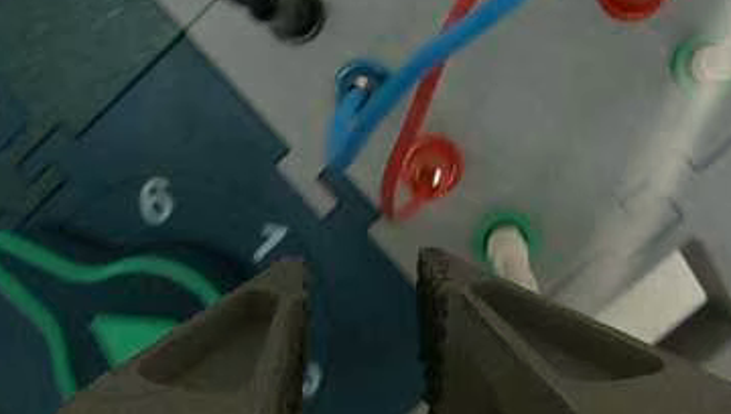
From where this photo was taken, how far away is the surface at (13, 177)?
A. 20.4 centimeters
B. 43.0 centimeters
A

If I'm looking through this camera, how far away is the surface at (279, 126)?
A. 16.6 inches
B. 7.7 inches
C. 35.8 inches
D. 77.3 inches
B

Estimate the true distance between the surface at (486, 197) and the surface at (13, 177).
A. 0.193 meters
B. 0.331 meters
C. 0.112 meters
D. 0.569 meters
C

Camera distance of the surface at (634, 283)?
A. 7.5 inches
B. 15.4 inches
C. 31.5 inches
A

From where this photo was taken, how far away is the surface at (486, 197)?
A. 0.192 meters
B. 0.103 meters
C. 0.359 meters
A

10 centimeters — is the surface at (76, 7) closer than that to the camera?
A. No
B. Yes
A

